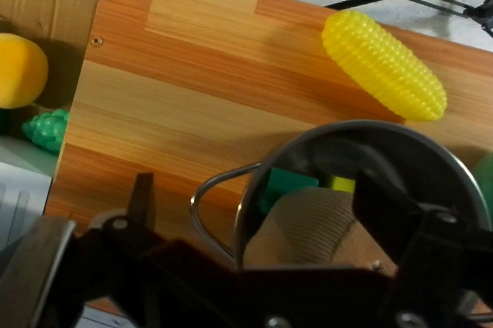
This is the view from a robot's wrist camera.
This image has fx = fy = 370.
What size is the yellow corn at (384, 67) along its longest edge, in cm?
9.3 cm or so.

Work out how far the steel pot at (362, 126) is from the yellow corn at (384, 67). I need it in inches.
1.7 in or so.

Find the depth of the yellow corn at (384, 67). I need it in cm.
Roughly 21.9 cm.

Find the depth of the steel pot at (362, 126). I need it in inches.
Approximately 8.1 in.

